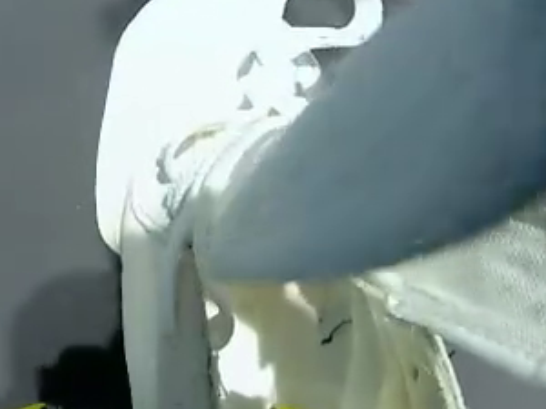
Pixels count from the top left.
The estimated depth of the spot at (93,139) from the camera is 17 centimetres.
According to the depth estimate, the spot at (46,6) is 18 centimetres from the camera.
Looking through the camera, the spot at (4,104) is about 16 centimetres away.
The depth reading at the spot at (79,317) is 15 centimetres.
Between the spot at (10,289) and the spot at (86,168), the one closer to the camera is the spot at (10,289).
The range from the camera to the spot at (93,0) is 19 centimetres.
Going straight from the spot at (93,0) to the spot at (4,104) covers 8 centimetres.
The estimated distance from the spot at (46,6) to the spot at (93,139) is 10 centimetres.
